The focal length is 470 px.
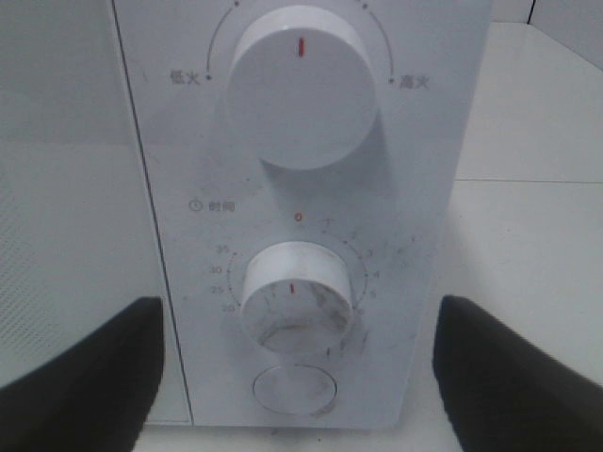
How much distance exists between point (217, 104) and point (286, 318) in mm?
71

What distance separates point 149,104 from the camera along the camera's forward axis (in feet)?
0.426

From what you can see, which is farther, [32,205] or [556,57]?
[556,57]

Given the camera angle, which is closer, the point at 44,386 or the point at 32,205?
the point at 44,386

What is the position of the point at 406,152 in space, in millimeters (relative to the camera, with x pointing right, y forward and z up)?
(30, 136, 16)

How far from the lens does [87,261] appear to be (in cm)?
16.3

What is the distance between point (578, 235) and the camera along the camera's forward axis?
0.382 metres

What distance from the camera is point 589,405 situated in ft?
0.237

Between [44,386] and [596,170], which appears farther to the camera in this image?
[596,170]

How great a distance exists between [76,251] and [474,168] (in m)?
0.394

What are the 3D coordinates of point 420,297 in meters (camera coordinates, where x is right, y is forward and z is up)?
(0.043, 0.170, -0.032)

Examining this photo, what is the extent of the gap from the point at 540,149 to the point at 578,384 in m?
0.475

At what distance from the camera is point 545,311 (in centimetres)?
31.1

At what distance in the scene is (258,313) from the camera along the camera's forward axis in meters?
0.151

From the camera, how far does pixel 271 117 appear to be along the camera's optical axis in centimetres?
11.4

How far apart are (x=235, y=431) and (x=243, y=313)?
11.5cm

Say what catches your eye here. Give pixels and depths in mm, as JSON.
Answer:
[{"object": "power knob", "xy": [301, 85], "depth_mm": 109}, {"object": "round button", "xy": [294, 388], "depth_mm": 201}, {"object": "timer knob", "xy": [300, 297], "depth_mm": 147}]

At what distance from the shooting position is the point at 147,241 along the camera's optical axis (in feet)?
0.515
